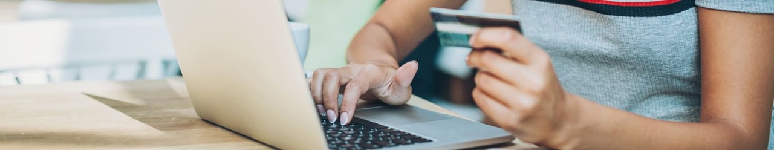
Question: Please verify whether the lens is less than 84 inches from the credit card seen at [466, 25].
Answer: yes

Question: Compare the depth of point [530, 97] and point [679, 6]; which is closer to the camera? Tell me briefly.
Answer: That would be point [530, 97].

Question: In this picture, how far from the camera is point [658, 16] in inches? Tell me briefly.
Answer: The depth is 61.9 inches.

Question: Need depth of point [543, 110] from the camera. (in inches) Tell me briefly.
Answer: 46.3 inches, roughly.

